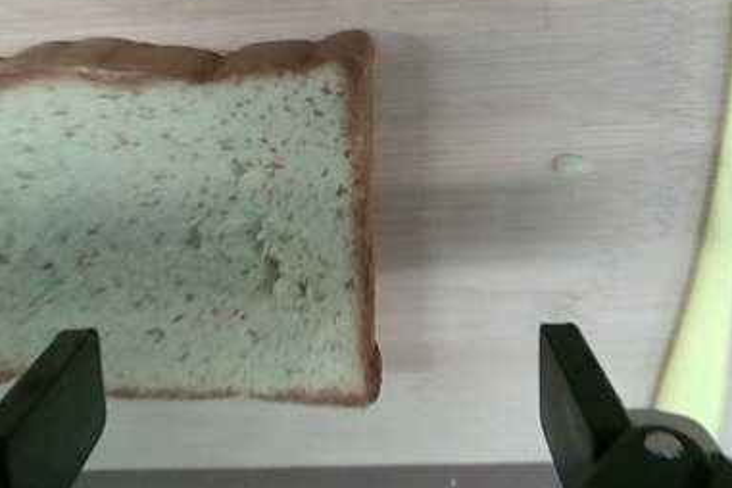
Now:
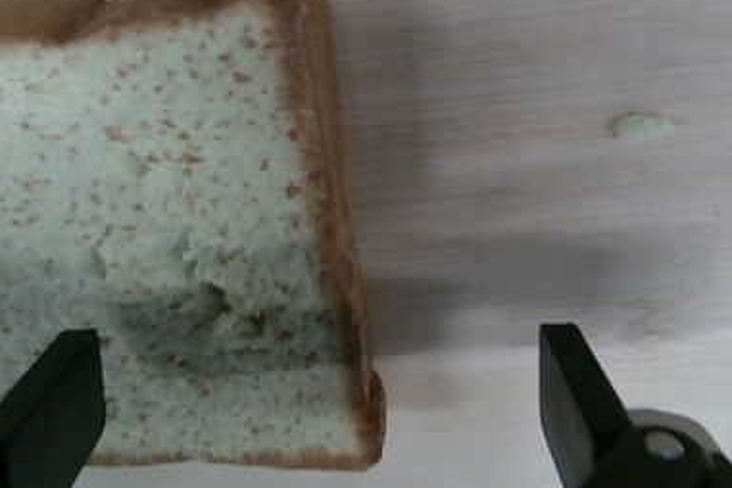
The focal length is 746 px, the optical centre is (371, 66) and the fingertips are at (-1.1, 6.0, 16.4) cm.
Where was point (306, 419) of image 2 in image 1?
[327, 364]
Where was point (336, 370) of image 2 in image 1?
[354, 325]
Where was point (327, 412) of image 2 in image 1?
[344, 358]
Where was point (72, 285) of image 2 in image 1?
[174, 253]
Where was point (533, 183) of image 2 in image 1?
[498, 200]
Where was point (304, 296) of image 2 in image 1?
[338, 268]
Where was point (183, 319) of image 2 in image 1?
[249, 282]
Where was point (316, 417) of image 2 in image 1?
[335, 363]
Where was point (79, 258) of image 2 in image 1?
[184, 233]
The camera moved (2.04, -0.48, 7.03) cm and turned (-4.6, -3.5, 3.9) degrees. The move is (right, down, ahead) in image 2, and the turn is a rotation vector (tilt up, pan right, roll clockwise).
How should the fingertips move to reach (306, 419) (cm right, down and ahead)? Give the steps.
Same point in image 1: (327, 364)
Lens distortion: small
Without the rotation = (327, 364) rotated by (4.6, 3.5, -3.9) degrees = (391, 297)
Disparity in y = 297 − 419 = -122 px
Pixels from centre = 297 − 66 = 231 px
Depth = (focal length × move down − pixels from centre × move ahead) / disparity = (746 × (-0.48) − 231 × 7.03) / (-122) = (-358.08 − 1623.93) / (-122) = -1982.01 / (-122) = 16.2 cm
Right of the camera = (x − centre x) × depth / focal length = (306 − 371) × 16.2 / 746 = -1.4 cm
Down from the camera = (y − centre y) × depth / focal length = (419 − 66) × 16.2 / 746 = 7.7 cm
Offset = (right, down, depth) − fingertips = (-1.4, 7.7, 16.2) − (-1.1, 6.0, 16.4) = (-0.3, 1.7, -0.2) cm
Would the fingertips close on that exact spot? maybe
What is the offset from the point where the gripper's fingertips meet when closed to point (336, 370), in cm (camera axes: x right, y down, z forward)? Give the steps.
Same point in image 1: (354, 325)
Lens distortion: small
Without the rotation = (354, 325) rotated by (4.6, 3.5, -3.9) degrees = (415, 259)
Disparity in y = 259 − 370 = -111 px
Pixels from centre = 259 − 66 = 193 px
Depth = (focal length × move down − pixels from centre × move ahead) / disparity = (746 × (-0.48) − 193 × 7.03) / (-111) = (-358.08 − 1356.79) / (-111) = -1714.87 / (-111) = 15.4 cm
Right of the camera = (x − centre x) × depth / focal length = (336 − 371) × 15.4 / 746 = -0.7 cm
Down from the camera = (y − centre y) × depth / focal length = (370 − 66) × 15.4 / 746 = 6.3 cm
Offset = (right, down, depth) − fingertips = (-0.7, 6.3, 15.4) − (-1.1, 6.0, 16.4) = (0.4, 0.3, -1.0) cm
Would the fingertips close on that exact spot? yes
